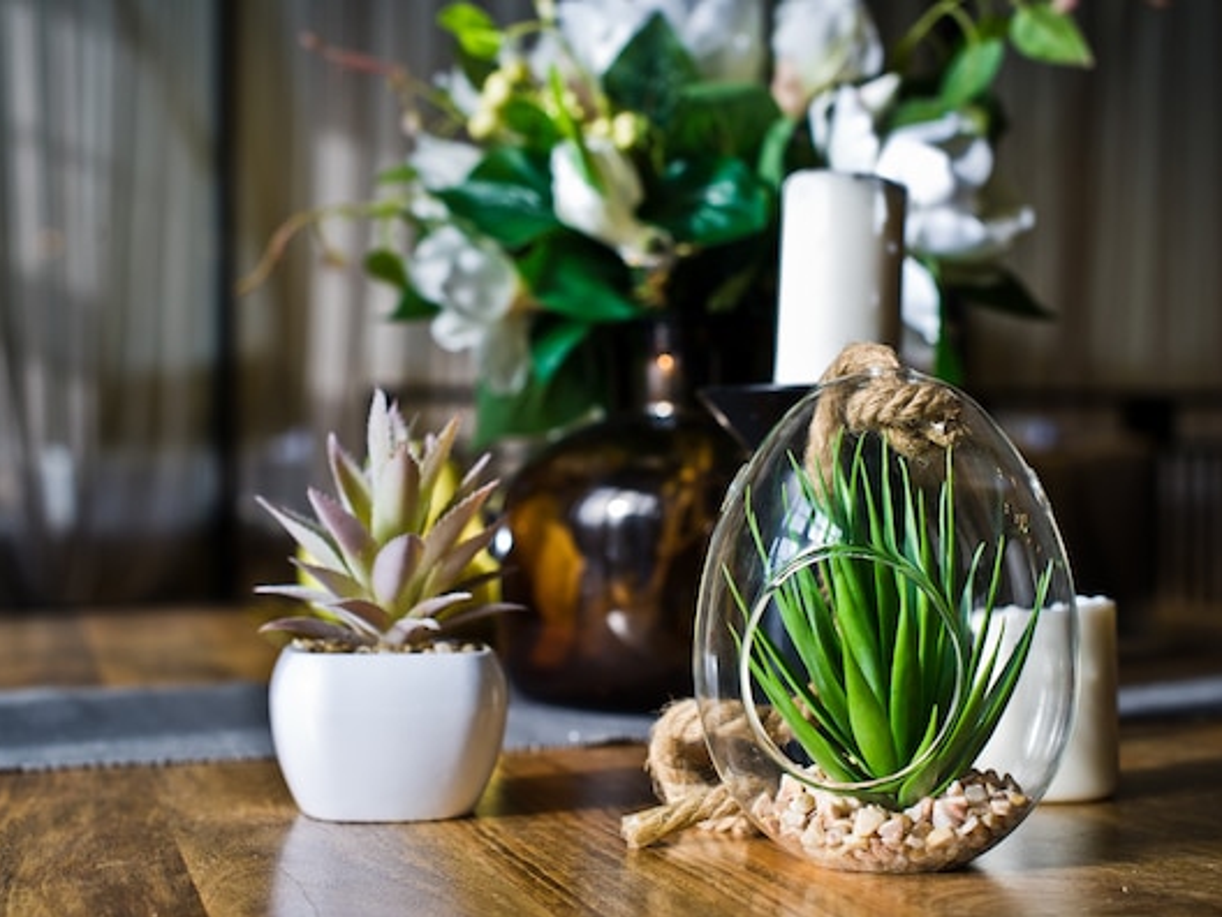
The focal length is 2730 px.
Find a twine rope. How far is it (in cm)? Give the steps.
Pixel: (836, 413)
Opposite edges: (637, 848), (901, 367)
Apparent size = √((901 - 637)² + (848 - 367)²) = 549 px
Actual size ≈ 18.5 cm
Distance from the camera = focal length × actual size / apparent size = 2730 × 18.5 / 549 = 92.0 cm
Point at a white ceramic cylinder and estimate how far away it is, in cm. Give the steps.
Pixel: (387, 732)
Opposite edges: (271, 735), (505, 728)
Apparent size = √((505 - 271)² + (735 - 728)²) = 234 px
Actual size ≈ 8.4 cm
Distance from the camera = focal length × actual size / apparent size = 2730 × 8.4 / 234 = 98.0 cm
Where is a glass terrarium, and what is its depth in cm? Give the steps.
Pixel: (885, 631)
Opposite edges: (885, 871), (889, 353)
Apparent size = √((889 - 885)² + (871 - 353)²) = 518 px
Actual size ≈ 17.1 cm
Distance from the camera = focal length × actual size / apparent size = 2730 × 17.1 / 518 = 90.1 cm
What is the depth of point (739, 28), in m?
1.36
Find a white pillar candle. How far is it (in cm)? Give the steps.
Pixel: (836, 269)
Opposite edges: (811, 383), (852, 174)
Apparent size = √((852 - 811)² + (383 - 174)²) = 213 px
Actual size ≈ 8.4 cm
Distance from the camera = focal length × actual size / apparent size = 2730 × 8.4 / 213 = 107.7 cm
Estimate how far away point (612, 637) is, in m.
1.25
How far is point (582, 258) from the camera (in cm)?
132.6
